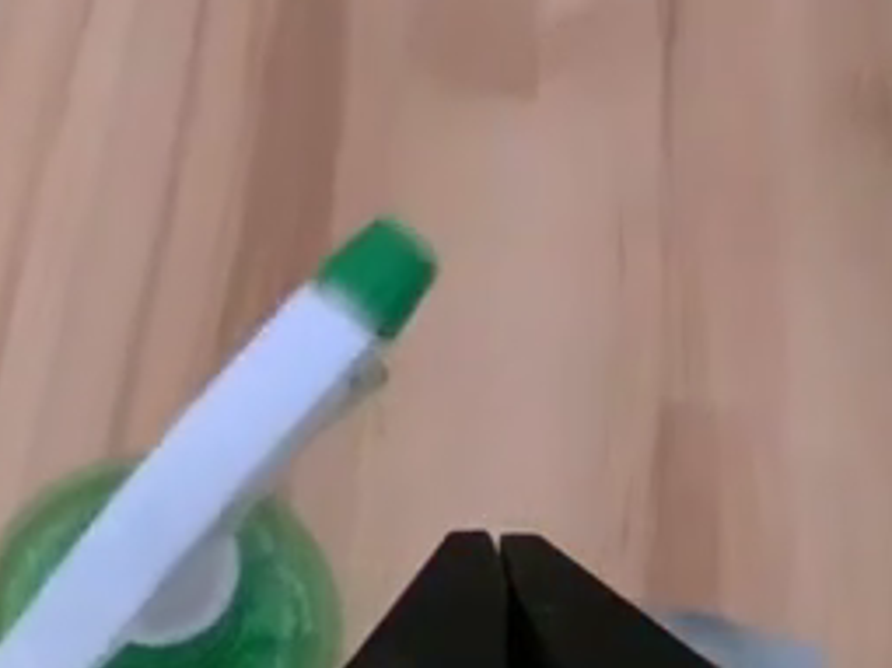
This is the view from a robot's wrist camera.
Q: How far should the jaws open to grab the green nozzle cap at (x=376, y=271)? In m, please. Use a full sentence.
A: A grasp on the green nozzle cap at (x=376, y=271) requires a jaw opening of about 0.014 metres.
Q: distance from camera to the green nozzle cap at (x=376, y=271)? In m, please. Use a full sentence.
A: From the lens, the green nozzle cap at (x=376, y=271) is about 0.169 metres away.
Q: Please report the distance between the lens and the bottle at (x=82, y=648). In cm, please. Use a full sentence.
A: The camera is separated from the bottle at (x=82, y=648) by 16.6 centimetres.
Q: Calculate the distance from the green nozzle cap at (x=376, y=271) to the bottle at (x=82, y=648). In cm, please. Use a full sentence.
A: The estimated distance from the bottle at (x=82, y=648) to the green nozzle cap at (x=376, y=271) is 7.0 centimetres.
